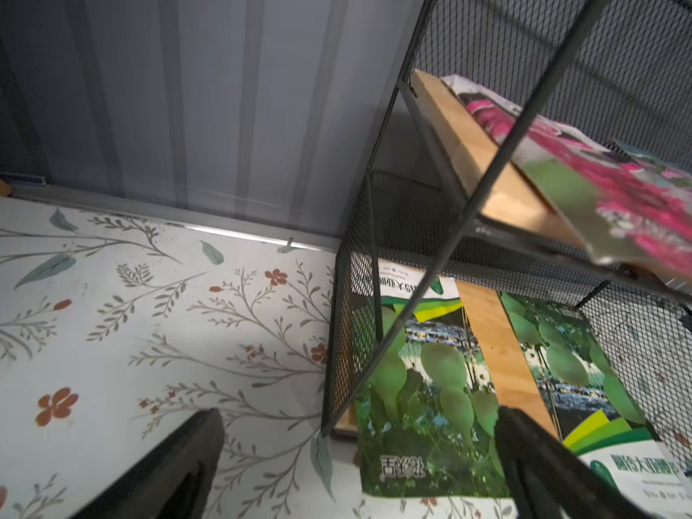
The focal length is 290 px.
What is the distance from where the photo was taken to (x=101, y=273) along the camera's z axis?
0.213 meters

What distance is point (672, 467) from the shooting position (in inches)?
9.29

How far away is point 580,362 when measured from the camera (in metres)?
0.278

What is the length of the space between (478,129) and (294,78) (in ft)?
0.575

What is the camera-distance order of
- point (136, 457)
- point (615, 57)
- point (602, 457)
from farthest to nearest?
point (615, 57) → point (602, 457) → point (136, 457)

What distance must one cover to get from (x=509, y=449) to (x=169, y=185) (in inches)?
13.06

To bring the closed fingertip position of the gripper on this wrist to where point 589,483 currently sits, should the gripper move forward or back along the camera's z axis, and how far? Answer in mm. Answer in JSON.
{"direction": "back", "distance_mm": 36}

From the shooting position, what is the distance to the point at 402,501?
0.173 metres

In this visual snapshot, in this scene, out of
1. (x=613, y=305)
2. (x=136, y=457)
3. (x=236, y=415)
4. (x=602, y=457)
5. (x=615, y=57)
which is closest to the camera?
(x=136, y=457)

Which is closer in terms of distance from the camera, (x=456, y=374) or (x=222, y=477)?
(x=222, y=477)

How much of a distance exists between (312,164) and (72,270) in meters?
0.202

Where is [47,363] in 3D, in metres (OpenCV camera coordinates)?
(-0.167, 0.055, 0.168)

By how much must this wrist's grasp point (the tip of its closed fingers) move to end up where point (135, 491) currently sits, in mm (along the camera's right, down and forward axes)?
(-48, -4, -32)

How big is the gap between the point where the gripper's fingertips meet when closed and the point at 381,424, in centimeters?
10.5

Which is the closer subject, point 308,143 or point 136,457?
point 136,457

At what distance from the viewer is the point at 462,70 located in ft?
0.798

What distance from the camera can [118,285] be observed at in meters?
0.212

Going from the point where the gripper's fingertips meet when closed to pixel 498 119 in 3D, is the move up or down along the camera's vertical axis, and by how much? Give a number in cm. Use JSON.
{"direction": "up", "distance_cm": 11.2}

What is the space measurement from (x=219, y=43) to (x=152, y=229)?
0.150 meters

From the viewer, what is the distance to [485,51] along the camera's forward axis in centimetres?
23.6

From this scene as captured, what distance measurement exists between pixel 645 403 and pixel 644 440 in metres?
0.069

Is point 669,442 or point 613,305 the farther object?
point 613,305

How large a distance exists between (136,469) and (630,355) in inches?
18.50

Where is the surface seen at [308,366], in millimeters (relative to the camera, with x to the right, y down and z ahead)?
(-27, 72, 211)

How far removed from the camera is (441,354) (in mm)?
241

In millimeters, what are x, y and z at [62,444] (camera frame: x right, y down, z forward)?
(-140, 86, 148)

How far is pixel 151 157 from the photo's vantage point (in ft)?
0.907
